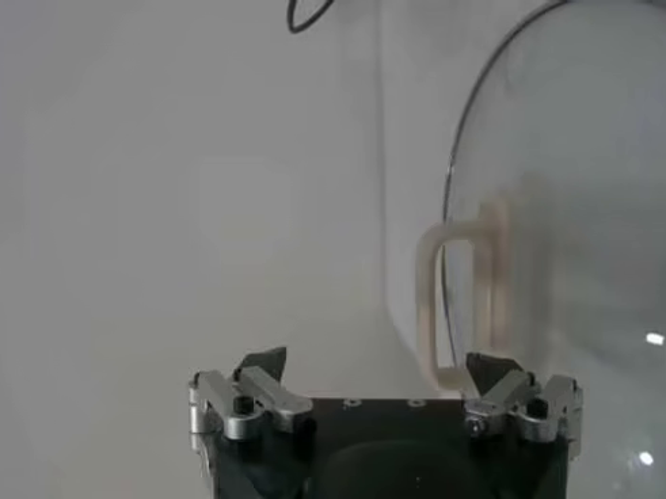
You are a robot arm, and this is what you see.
What's the depth to the point at (x=597, y=206)?

It's 19.1 cm away.

What's the depth to the point at (x=499, y=235)?

It's 27.0 cm away.

What's the depth to the point at (x=160, y=406)?

It's 64.8 cm away.

What's the depth to the point at (x=201, y=235)?

It's 60.0 cm away.

What's the depth to the point at (x=365, y=269)?

It's 63.0 cm away.

What's the depth to the point at (x=202, y=286)?

It's 61.6 cm away.

dist the point at (x=318, y=319) to the point at (x=499, y=235)?

Roughly 40.4 cm in a straight line.

